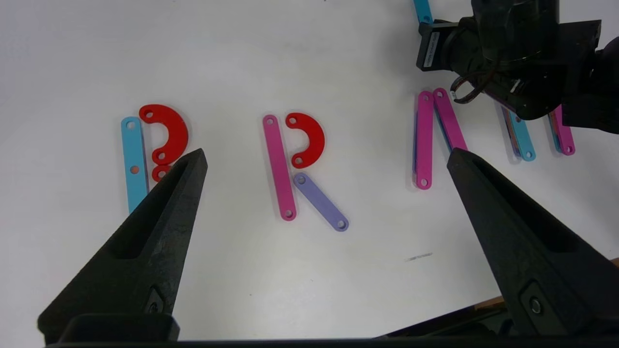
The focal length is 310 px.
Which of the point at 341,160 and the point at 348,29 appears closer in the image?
the point at 341,160

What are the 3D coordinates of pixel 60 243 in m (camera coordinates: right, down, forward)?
(-0.260, 0.076, 0.326)

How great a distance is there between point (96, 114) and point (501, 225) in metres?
0.404

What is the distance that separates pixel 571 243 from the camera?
0.080 metres

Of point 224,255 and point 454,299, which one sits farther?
point 454,299

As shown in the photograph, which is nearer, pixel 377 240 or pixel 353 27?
pixel 377 240

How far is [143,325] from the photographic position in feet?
0.203

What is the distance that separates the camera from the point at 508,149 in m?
0.428

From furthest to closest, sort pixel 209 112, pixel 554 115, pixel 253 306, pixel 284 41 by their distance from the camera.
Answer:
pixel 554 115 → pixel 284 41 → pixel 209 112 → pixel 253 306

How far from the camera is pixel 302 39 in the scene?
40.8cm

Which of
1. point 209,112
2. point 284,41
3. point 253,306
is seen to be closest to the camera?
point 253,306

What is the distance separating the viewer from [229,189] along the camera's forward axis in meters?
0.362

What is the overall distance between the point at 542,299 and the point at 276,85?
35.8 cm

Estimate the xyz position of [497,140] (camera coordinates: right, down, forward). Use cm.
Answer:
(26.4, -4.2, 42.8)

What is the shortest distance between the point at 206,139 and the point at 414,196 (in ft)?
0.872

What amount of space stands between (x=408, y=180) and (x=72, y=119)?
404mm

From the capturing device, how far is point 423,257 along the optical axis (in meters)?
0.384

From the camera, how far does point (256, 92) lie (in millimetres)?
386

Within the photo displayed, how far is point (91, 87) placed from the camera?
14.07 inches

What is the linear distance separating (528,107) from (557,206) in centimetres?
22.6

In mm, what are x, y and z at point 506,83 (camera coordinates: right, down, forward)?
(185, -82, 287)

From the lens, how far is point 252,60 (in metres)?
0.392
